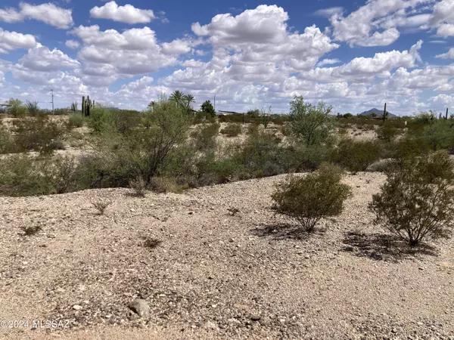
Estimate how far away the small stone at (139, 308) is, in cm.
461.7
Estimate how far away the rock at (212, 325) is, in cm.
435.2
